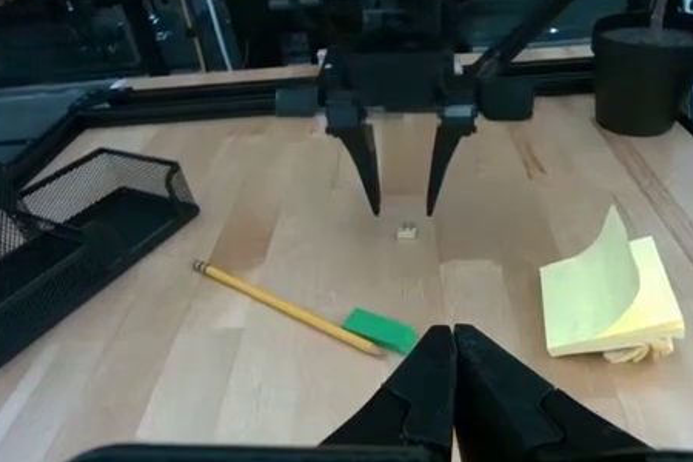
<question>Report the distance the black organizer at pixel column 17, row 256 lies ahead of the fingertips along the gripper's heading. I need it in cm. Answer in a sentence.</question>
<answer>Moving straight along its axis, the tool tip reaches the level of the black organizer at pixel column 17, row 256 after 26.7 cm.</answer>
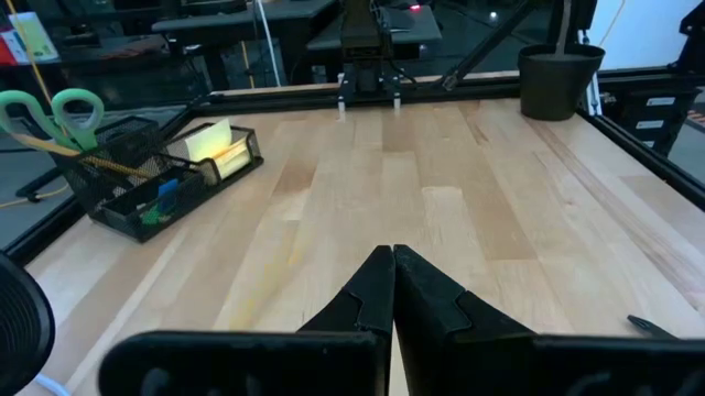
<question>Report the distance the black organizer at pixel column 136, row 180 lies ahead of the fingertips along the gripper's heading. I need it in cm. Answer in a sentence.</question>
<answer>Moving straight along its axis, the tool tip reaches the level of the black organizer at pixel column 136, row 180 after 32.3 cm.</answer>
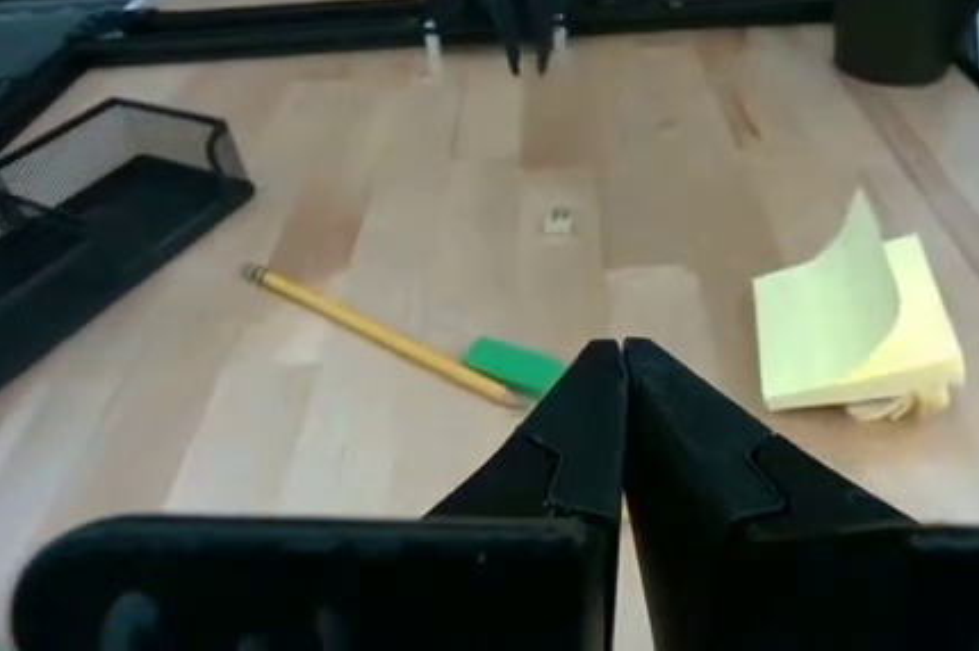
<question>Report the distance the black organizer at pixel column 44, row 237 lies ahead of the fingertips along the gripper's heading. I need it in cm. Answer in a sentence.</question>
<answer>Moving straight along its axis, the tool tip reaches the level of the black organizer at pixel column 44, row 237 after 26.8 cm.</answer>
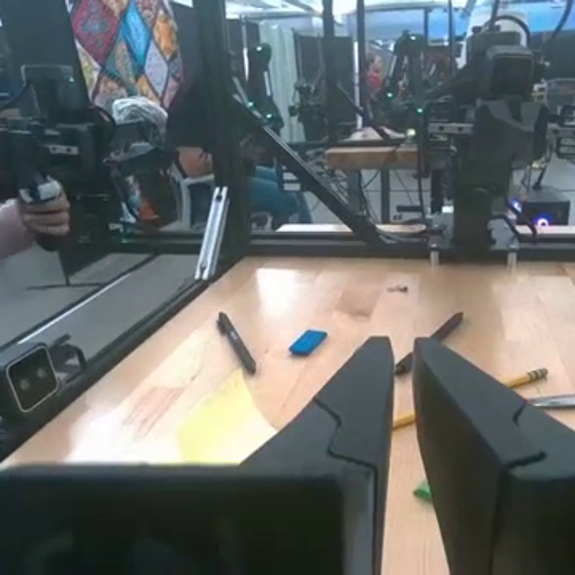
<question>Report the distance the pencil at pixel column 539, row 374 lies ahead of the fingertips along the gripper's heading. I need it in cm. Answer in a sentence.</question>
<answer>Moving straight along its axis, the tool tip reaches the level of the pencil at pixel column 539, row 374 after 29.2 cm.</answer>
